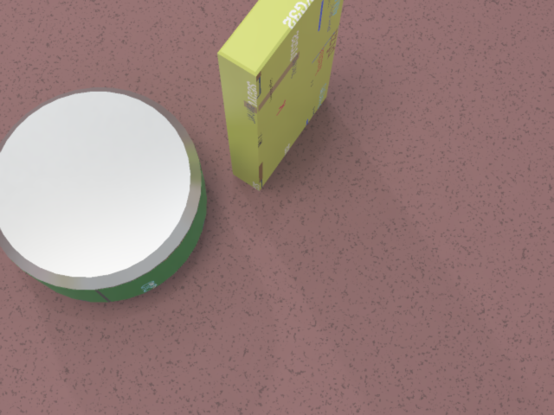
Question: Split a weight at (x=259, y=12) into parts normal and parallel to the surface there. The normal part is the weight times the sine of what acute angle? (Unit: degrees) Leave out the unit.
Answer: 90

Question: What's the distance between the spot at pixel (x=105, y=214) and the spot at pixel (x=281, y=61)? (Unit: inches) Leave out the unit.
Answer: 4

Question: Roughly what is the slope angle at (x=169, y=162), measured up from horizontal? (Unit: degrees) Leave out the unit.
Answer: 0

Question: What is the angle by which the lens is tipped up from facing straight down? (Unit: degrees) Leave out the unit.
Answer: 18

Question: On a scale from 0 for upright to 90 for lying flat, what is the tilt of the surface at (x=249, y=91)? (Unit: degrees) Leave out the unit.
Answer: 0

